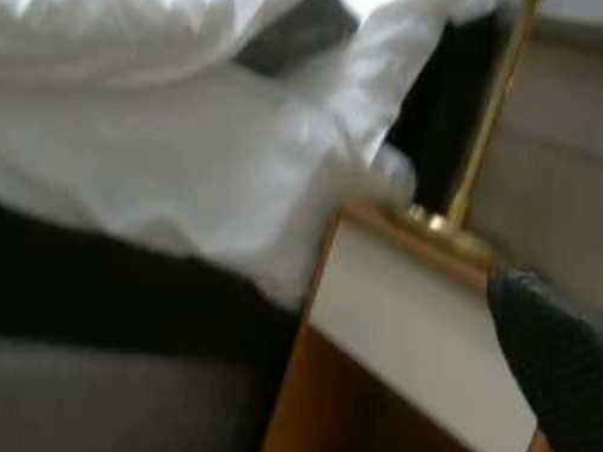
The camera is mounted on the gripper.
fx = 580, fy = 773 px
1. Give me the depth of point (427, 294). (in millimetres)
797 millimetres.
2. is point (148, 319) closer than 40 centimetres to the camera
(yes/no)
No.
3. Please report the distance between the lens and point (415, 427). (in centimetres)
107 centimetres.
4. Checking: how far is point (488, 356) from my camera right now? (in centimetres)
73 centimetres.
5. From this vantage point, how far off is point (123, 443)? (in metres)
0.81 metres.
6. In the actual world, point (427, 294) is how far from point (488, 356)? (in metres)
0.10 metres.
